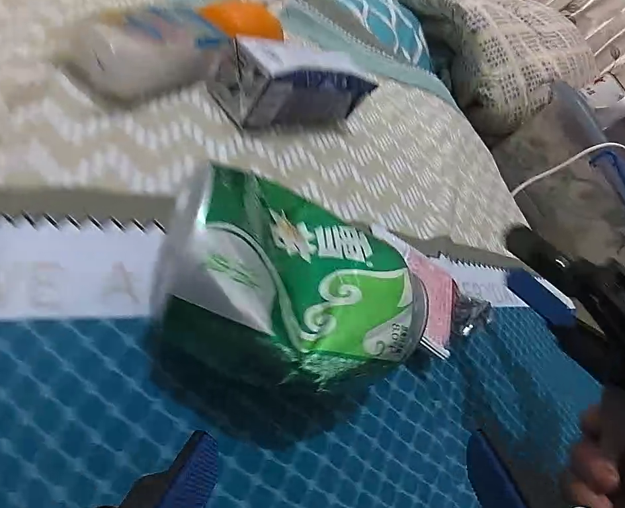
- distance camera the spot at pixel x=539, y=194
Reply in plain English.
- The z-distance from the camera to the spot at pixel x=539, y=194 is 68.9 cm.
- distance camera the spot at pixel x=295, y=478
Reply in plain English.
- The z-distance from the camera to the spot at pixel x=295, y=478 is 14.4 cm.
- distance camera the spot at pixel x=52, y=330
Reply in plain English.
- The z-distance from the camera to the spot at pixel x=52, y=330 is 12.2 cm.
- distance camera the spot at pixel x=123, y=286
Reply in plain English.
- The z-distance from the camera to the spot at pixel x=123, y=286 is 14.9 cm.
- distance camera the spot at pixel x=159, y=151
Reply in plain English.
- The z-distance from the camera to the spot at pixel x=159, y=151 is 20.0 cm.
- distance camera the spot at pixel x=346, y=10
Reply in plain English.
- The z-distance from the camera to the spot at pixel x=346, y=10 is 56.5 cm.
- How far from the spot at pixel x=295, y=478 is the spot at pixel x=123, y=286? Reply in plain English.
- Straight-line distance, the spot at pixel x=123, y=286 to the spot at pixel x=295, y=478: 10.4 cm.
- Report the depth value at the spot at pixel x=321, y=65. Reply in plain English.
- The distance from the camera to the spot at pixel x=321, y=65 comes out to 26.1 cm.
